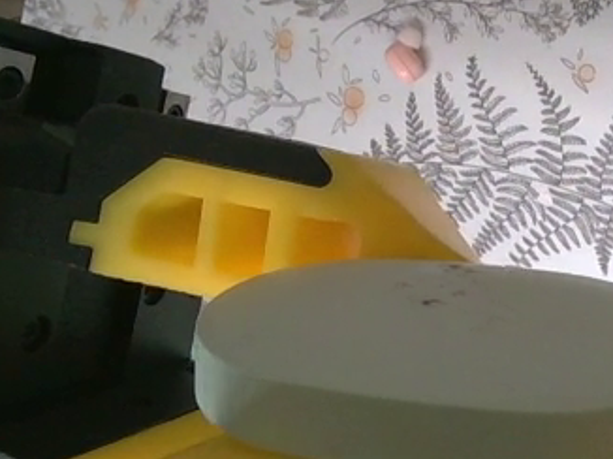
<question>Need depth of the spot at pixel (311, 61) from the camera.</question>
<answer>roughly 395 mm</answer>
<question>Need depth of the spot at pixel (269, 258) from the camera.</question>
<answer>roughly 115 mm</answer>
<question>Need depth of the spot at pixel (46, 211) from the camera.</question>
<answer>roughly 118 mm</answer>
<question>Need depth of the spot at pixel (74, 456) from the camera.</question>
<answer>roughly 125 mm</answer>
<question>Need depth of the spot at pixel (29, 364) from the camera.</question>
<answer>roughly 141 mm</answer>
<question>Need depth of the spot at pixel (478, 441) from the camera.</question>
<answer>roughly 66 mm</answer>
<question>Find the real distance, not the image one, between the spot at pixel (46, 211) and the spot at pixel (29, 364).</question>
<answer>roughly 36 mm</answer>
